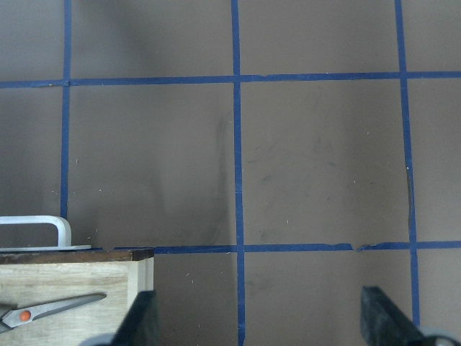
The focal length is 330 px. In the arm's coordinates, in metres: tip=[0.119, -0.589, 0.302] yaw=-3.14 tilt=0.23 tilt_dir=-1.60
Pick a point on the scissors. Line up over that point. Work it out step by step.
Scissors: pixel (13, 317)
Spot straight below the gripper: (242, 242)
Error right in the picture ≈ -0.237 m
Error up in the picture ≈ -0.062 m
Picture right, in the arm's axes = (cos(yaw), sin(yaw)) = (cos(-3.14), sin(-3.14)) = (-1.000, -0.002)
Picture up, in the arm's axes = (-sin(yaw), cos(yaw)) = (0.002, -1.000)
Move = error right × picture right + error up × picture up = -0.237 × (-1.000, -0.002) + (-0.062) × (0.002, -1.000) = (0.237, 0.062) m
Goal = tip + move = (0.119, -0.589) + (0.237, 0.062) = (0.356, -0.527) m
Length of the move = √(0.237² + 0.062²) = 0.245 m
Lined up to begin with (within 0.02 m)? 0.245 ≥ 0.02, so no
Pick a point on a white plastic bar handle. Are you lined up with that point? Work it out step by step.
White plastic bar handle: pixel (65, 233)
Spot straight below the gripper: (242, 242)
Error right in the picture ≈ -0.175 m
Error up in the picture ≈ 0.023 m
Picture right, in the arm's axes = (cos(yaw), sin(yaw)) = (cos(-3.14), sin(-3.14)) = (-1.000, -0.002)
Picture up, in the arm's axes = (-sin(yaw), cos(yaw)) = (0.002, -1.000)
Move = error right × picture right + error up × picture up = -0.175 × (-1.000, -0.002) + 0.023 × (0.002, -1.000) = (0.175, -0.023) m
Goal = tip + move = (0.119, -0.589) + (0.175, -0.023) = (0.294, -0.612) m
Length of the move = √(0.175² + (-0.023)²) = 0.177 m
Lined up (within 0.02 m)? 0.177 ≥ 0.02, so no
